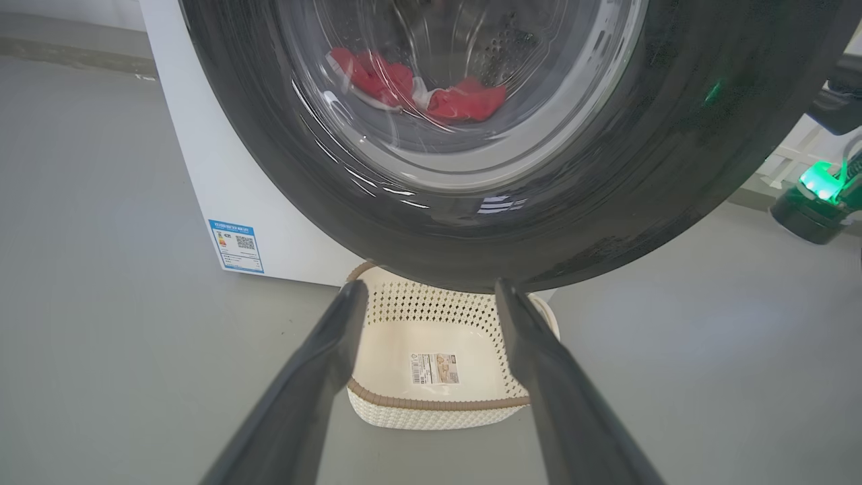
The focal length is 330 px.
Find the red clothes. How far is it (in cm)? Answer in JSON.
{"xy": [465, 101], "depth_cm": 42.1}
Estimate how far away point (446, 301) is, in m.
0.561
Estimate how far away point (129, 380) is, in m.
0.430
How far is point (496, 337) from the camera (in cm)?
56.6
